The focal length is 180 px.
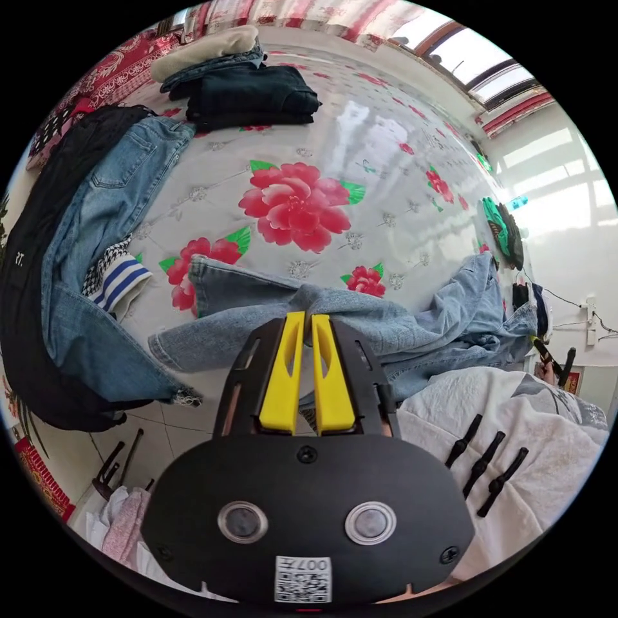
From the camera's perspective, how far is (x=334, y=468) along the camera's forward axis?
0.042 m

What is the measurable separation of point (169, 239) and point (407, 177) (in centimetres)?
58.4

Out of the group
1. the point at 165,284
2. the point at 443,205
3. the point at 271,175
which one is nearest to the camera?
the point at 165,284

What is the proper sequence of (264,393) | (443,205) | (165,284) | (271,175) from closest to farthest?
(264,393) → (165,284) → (271,175) → (443,205)

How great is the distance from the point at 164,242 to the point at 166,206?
0.073m

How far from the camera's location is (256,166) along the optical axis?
26.7 cm

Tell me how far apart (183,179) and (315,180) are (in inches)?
9.99

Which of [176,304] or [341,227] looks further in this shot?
[341,227]

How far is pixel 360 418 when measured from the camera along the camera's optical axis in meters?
0.062

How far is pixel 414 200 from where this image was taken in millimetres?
371

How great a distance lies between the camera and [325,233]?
0.290 meters

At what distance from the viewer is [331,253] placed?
29.0 centimetres

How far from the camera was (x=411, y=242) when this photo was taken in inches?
13.66

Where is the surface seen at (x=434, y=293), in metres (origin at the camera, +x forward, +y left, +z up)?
(0.356, -0.285, 0.047)

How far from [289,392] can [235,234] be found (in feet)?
0.860

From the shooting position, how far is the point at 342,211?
303mm

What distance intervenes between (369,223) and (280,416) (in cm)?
35.5

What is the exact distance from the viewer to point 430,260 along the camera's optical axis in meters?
0.363

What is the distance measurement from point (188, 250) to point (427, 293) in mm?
466

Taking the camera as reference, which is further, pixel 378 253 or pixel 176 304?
pixel 378 253

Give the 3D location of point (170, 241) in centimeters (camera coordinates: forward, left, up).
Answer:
(22.5, 22.5, 11.6)

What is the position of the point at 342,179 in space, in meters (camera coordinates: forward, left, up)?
(0.312, -0.067, 0.279)

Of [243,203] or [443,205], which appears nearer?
[243,203]
